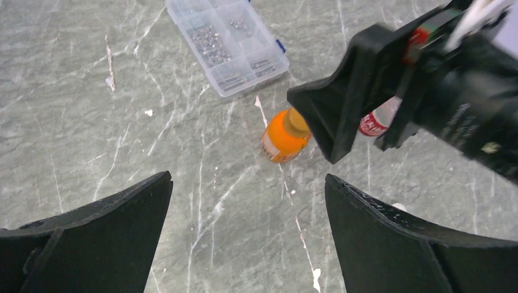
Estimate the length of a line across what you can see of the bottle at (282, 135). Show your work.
Physical size ≈ 5.8 cm
Edges: (270, 122), (299, 152)
Apparent size = √((299 − 270)² + (152 − 122)²) = 42 px
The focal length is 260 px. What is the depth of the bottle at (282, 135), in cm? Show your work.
Distance from the camera = focal length × physical size / apparent size = 260 × 5.8 / 42 = 35.9 cm
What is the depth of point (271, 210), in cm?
40.8
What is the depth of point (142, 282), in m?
0.11
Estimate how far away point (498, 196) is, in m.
0.52
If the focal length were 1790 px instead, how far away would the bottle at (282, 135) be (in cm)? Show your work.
Distance from the camera = focal length × physical size / apparent size = 1790 × 5.8 / 42 = 247.2 cm
